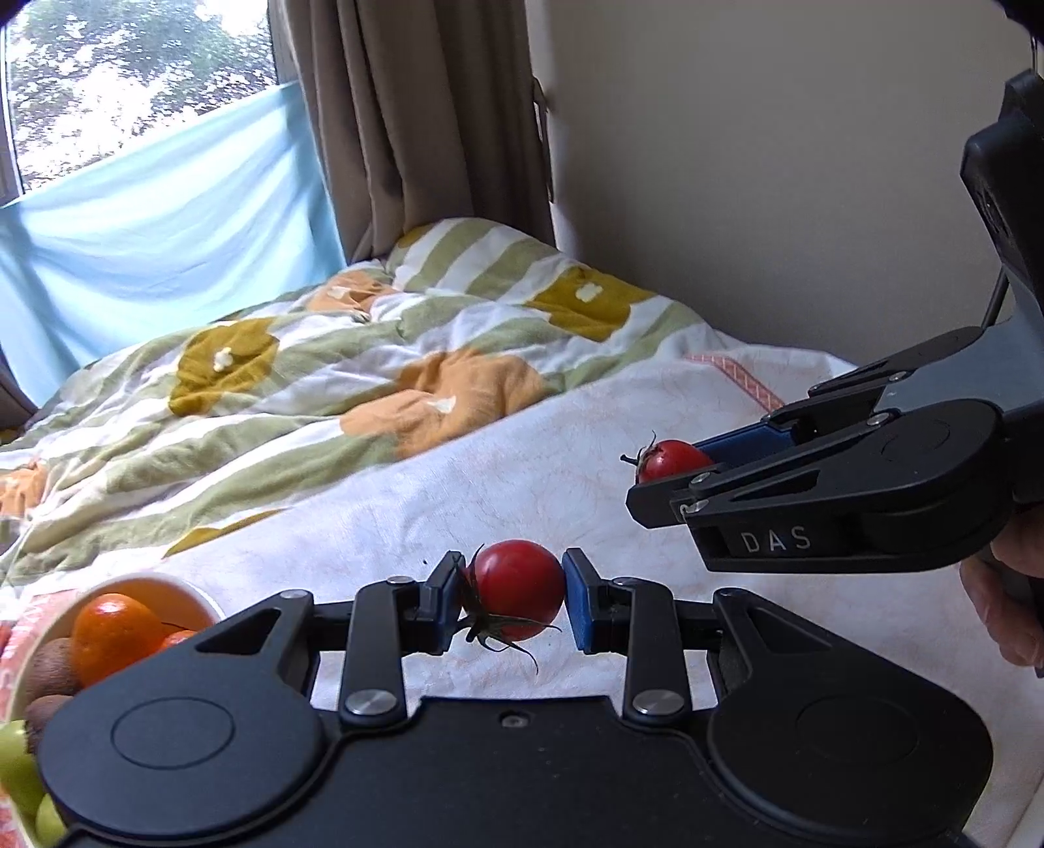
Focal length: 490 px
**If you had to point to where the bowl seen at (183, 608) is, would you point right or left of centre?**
left

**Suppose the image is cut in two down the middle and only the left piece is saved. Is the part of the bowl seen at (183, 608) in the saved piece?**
yes

